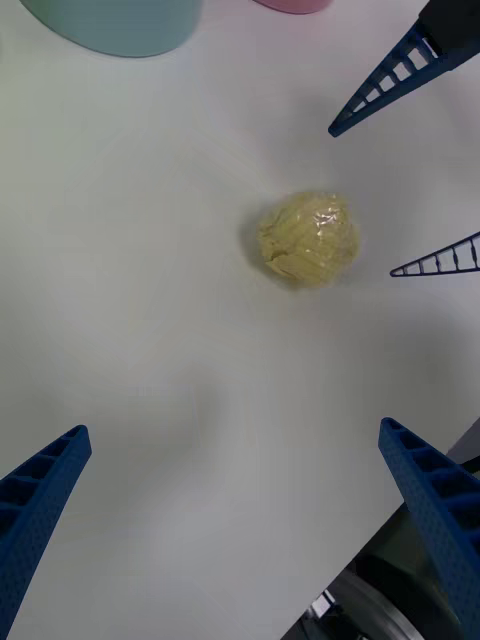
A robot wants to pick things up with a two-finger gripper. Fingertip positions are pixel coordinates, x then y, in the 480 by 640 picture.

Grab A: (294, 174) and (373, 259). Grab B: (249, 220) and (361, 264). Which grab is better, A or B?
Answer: B

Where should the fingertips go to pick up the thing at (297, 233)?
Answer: [[265, 196], [346, 287]]

